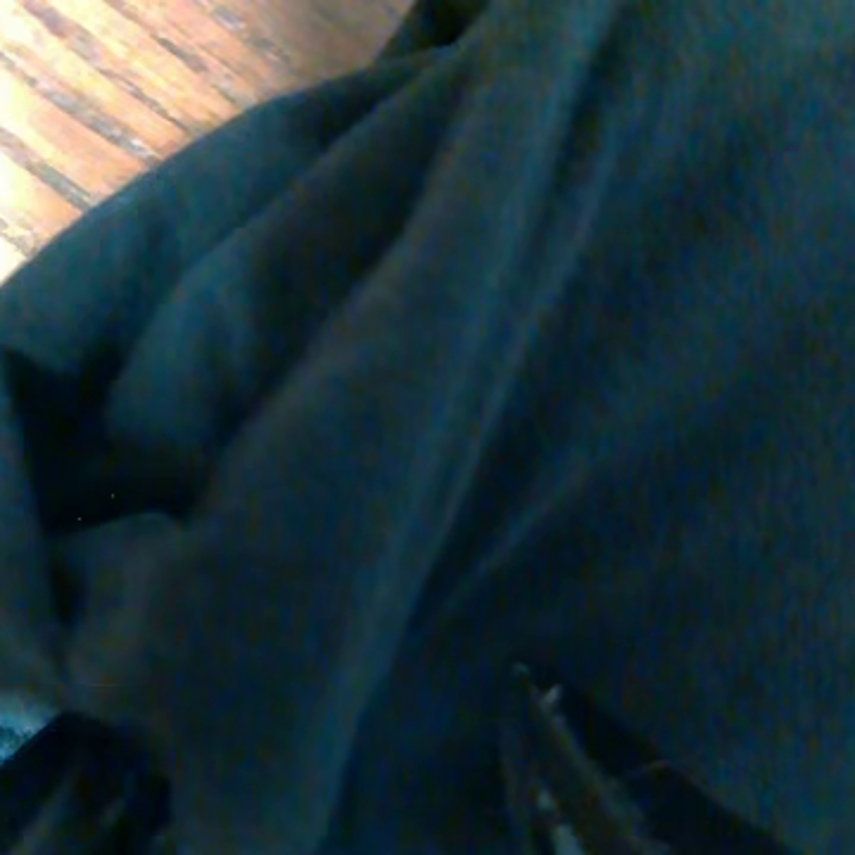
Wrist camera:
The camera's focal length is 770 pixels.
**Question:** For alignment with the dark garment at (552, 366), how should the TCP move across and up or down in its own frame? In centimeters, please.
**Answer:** You'd move 2.8 centimeters right and 3.6 centimeters up.

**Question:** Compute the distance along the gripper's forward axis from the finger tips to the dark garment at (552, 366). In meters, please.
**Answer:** 0.021 meters forward.

